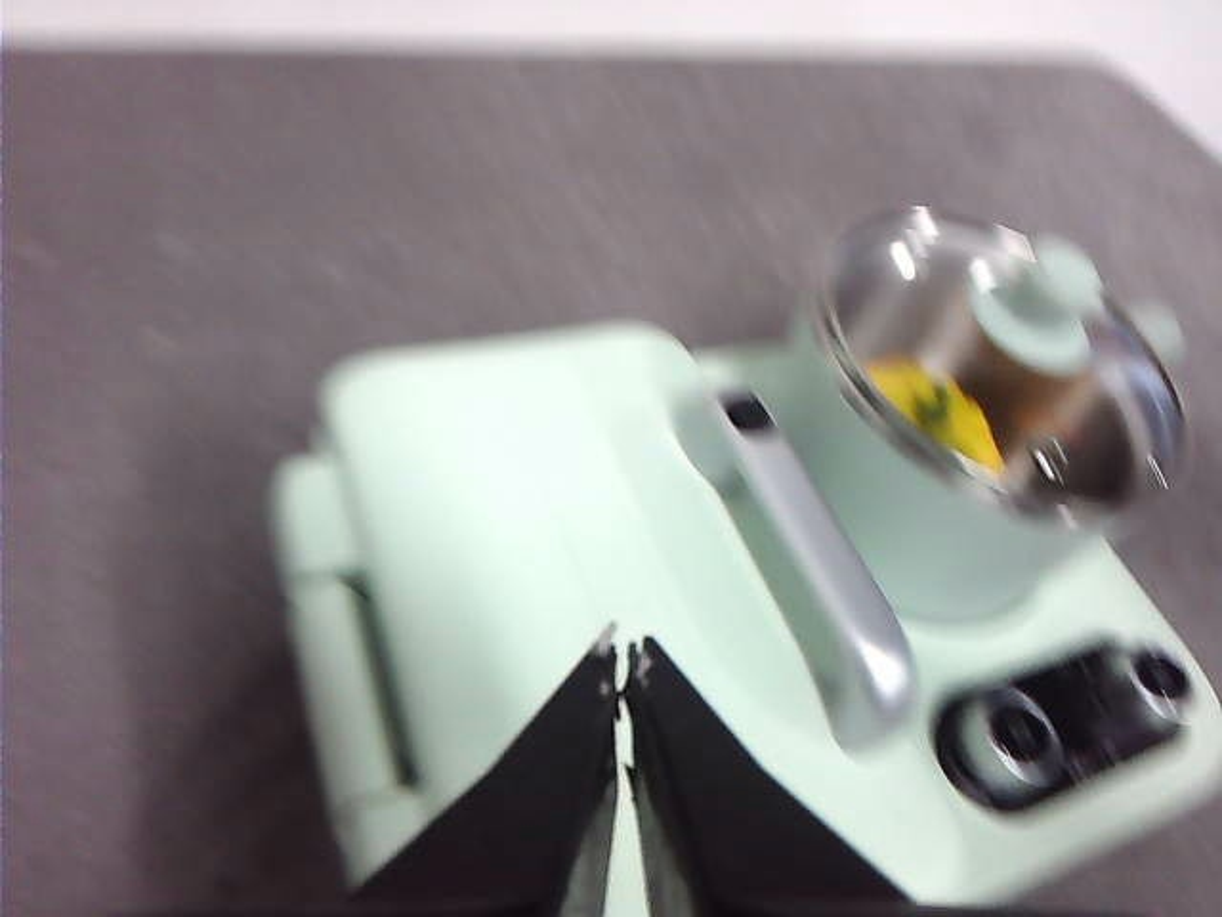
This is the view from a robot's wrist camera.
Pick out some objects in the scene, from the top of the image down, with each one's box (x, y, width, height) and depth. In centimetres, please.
1. mint green toy pot: [771, 206, 413, 413]; 38.1 cm
2. mint green toy stove: [271, 325, 951, 579]; 31.4 cm
3. yellow toy food: [869, 357, 135, 115]; 38.3 cm

